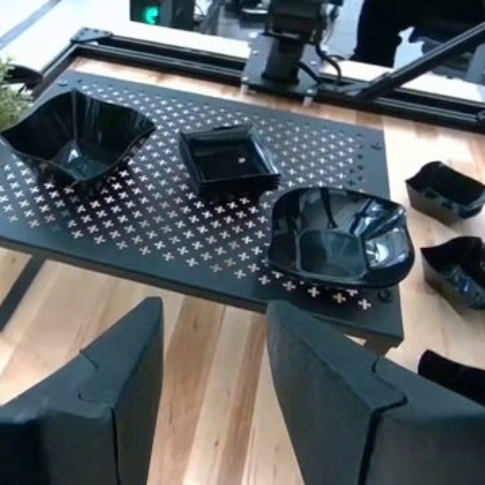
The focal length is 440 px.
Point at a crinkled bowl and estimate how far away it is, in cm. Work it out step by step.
Location: (340, 239)
Edge pixels: (272, 229), (411, 247)
Apparent size = √((411 - 272)² + (247 - 229)²) = 140 px
Real size ≈ 8.6 cm
Depth = focal length · real size / apparent size = 440 · 8.6 / 140 = 27.0 cm
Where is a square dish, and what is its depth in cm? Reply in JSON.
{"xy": [229, 159], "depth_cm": 34.0}
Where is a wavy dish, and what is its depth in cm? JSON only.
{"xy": [76, 132], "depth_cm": 35.8}
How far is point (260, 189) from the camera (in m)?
0.317
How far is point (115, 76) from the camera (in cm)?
76.1
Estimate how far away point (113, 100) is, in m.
0.413
